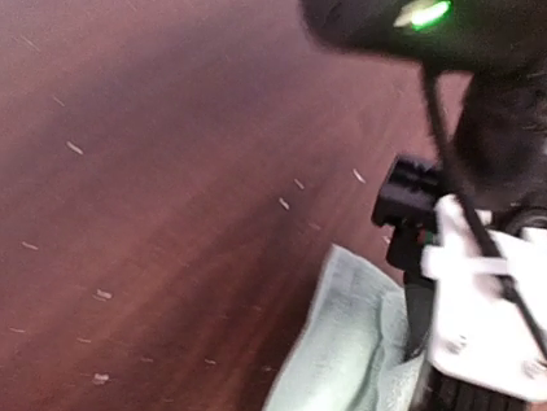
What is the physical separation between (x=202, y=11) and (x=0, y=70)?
0.204 meters

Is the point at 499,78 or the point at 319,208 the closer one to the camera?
the point at 499,78

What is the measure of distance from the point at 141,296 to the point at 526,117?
209 millimetres

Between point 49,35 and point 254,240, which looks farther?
point 49,35

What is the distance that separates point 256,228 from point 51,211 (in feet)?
0.434

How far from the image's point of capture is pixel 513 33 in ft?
0.333

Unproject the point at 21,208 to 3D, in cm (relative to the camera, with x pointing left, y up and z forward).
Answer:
(16.2, 0.2, 24.9)

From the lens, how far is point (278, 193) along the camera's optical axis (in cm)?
29.6

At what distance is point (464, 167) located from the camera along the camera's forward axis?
157mm

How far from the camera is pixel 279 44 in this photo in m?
0.401

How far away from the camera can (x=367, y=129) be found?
1.169 ft

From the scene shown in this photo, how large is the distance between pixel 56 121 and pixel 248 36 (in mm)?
197

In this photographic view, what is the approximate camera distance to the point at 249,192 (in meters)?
0.292

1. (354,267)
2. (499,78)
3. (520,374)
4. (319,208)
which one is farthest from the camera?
(319,208)

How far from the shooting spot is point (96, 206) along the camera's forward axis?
26.1 cm

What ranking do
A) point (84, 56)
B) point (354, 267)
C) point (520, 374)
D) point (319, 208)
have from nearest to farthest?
point (520, 374) < point (354, 267) < point (319, 208) < point (84, 56)

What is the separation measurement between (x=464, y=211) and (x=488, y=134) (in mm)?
34

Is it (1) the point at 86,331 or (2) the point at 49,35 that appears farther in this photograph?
(2) the point at 49,35

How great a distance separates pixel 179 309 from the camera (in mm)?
235

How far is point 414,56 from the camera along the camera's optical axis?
106 mm

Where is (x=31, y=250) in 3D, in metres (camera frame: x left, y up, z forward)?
(0.146, -0.024, 0.234)

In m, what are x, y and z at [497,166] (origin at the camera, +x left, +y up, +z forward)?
(-0.082, 0.016, 0.146)
